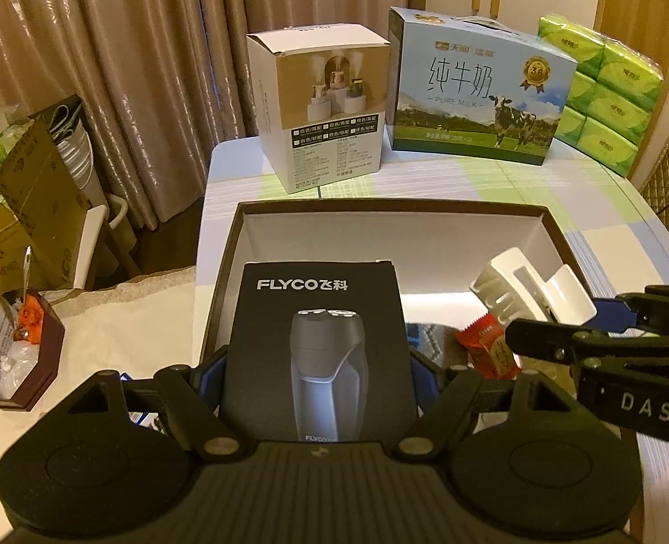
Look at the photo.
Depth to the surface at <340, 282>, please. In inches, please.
5.5 in

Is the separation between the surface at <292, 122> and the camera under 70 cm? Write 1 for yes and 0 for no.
1

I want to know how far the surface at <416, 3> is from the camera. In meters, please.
0.922 m

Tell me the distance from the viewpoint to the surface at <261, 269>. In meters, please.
0.139 m

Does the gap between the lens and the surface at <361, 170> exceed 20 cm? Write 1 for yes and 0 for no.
1

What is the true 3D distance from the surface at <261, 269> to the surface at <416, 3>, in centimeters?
132.5 cm

